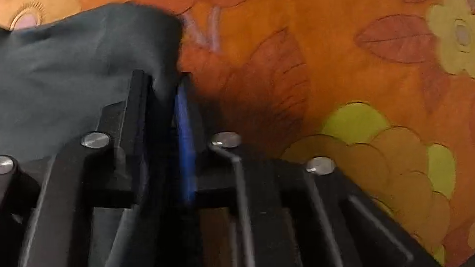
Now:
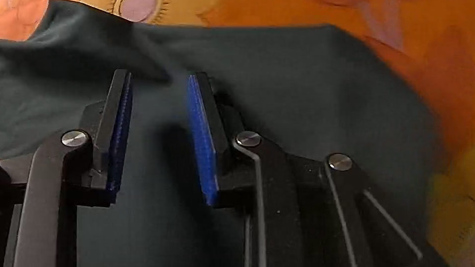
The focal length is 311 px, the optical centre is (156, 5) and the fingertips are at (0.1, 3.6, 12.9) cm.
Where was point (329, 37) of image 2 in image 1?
[136, 39]
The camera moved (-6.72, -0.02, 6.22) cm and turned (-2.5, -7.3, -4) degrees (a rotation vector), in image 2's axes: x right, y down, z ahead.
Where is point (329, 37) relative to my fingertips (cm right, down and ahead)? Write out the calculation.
Match in image 1: (136, 39)
Lens distortion: too large to triangulate
Depth by eye ≈ 13.8 cm
Right of the camera ≈ 8.7 cm
Down from the camera ≈ 1.6 cm
From the fingertips = (right, down, depth) - fingertips = (8.7, 1.6, 13.8) - (0.1, 3.6, 12.9) = (8.6, -2.0, 0.9) cm
Between the fingers? no
